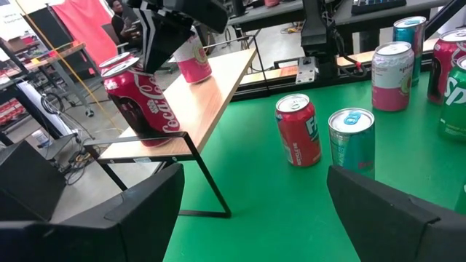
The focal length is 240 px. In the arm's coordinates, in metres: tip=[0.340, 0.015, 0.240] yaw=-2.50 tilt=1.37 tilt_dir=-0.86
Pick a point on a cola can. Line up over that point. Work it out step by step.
Cola can: at (142, 98)
Where the gripper would land: below the image
Gap right in the image ≈ -0.141 m
Gap up in the image ≈ 0.200 m
Image right, in the arm's axes = (cos(yaw), sin(yaw)) = (cos(-2.50), sin(-2.50)) = (-0.801, -0.598)
Image up, in the arm's axes = (-sin(yaw), cos(yaw)) = (0.598, -0.801)
Move = gap right × image right + gap up × image up = -0.141 × (-0.801, -0.598) + 0.200 × (0.598, -0.801) = (0.233, -0.076) m
New position = tip + move = (0.340, 0.015) + (0.233, -0.076) = (0.573, -0.061) m
Length of the move = √(0.233² + (-0.076)²) = 0.245 m
Lined up before moving (within 0.02 m)? 0.245 ≥ 0.02, so no
